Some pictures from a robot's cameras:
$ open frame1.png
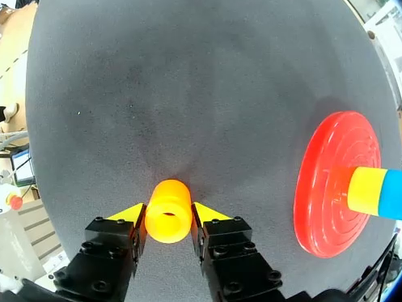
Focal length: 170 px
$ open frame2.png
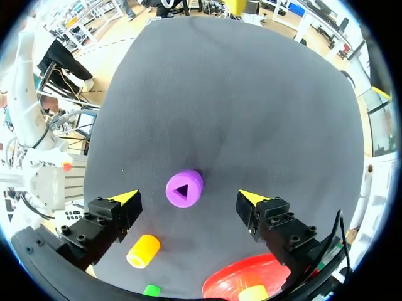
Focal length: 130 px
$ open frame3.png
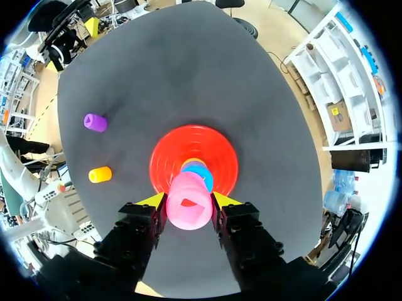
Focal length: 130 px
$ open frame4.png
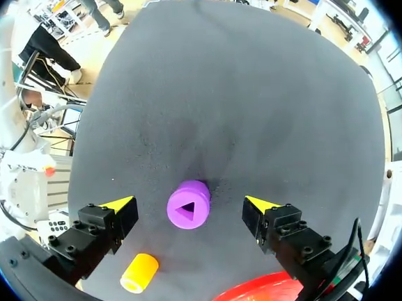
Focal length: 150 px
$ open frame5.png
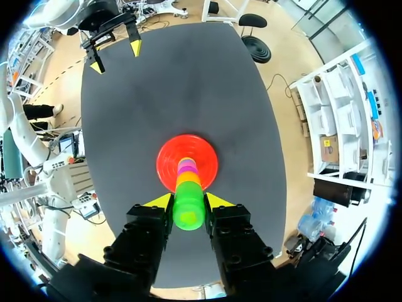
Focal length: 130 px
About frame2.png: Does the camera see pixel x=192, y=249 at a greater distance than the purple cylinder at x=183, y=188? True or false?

true

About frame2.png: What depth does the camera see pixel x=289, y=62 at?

Pixel x=289, y=62 sits about 6.2 in away.

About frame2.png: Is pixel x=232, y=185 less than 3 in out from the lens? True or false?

false

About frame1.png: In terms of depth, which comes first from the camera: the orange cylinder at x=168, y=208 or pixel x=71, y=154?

Should be the orange cylinder at x=168, y=208.

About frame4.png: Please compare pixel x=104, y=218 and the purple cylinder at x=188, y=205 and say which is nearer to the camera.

That's pixel x=104, y=218.

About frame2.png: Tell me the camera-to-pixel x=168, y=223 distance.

Roughly 6.0 in from the viewpoint.

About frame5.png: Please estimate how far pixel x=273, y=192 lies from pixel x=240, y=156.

About 7.5 in apart.

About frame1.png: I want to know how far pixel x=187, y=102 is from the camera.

Roughly 5.3 in from the viewpoint.

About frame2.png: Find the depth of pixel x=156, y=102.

Estimated at 7.0 in.

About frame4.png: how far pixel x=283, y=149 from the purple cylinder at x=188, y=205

My estimate is 4.5 in.

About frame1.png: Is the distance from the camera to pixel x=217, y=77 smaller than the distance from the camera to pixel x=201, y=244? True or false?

false

